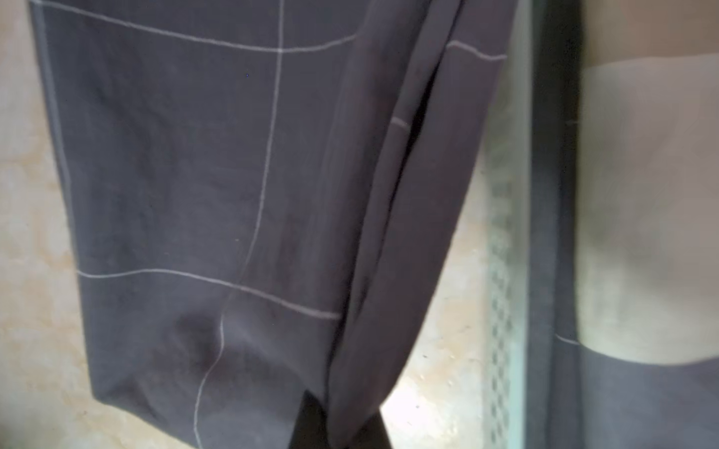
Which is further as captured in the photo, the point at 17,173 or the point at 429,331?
the point at 17,173

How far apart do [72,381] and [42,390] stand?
0.112 ft

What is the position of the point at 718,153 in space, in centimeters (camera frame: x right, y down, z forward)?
(12.5, -2.3, 12.9)

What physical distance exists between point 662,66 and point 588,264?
0.236 feet

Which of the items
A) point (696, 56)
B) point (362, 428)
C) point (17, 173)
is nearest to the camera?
point (362, 428)

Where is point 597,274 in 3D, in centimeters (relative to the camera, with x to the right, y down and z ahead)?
(9.6, 1.9, 14.6)

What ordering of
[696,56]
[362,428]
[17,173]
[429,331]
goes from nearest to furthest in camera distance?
[362,428], [696,56], [429,331], [17,173]

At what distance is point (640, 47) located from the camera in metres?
0.13

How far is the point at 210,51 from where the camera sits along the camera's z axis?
14.0 centimetres

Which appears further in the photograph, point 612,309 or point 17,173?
point 17,173

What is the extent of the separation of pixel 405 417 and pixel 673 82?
0.21 meters

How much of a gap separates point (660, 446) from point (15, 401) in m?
0.45

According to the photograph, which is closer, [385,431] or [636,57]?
[385,431]

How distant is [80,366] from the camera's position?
26.2 cm

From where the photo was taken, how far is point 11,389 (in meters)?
0.27

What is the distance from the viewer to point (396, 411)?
0.754 ft

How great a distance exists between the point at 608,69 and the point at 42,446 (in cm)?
46.3

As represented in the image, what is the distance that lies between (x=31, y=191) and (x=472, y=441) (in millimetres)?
380

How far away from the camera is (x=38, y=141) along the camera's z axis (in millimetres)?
251

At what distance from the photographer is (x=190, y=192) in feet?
0.49

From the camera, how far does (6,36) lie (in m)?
0.25

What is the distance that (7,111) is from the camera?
0.25 metres

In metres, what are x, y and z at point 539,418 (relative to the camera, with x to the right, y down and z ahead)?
(0.097, 0.098, 0.191)
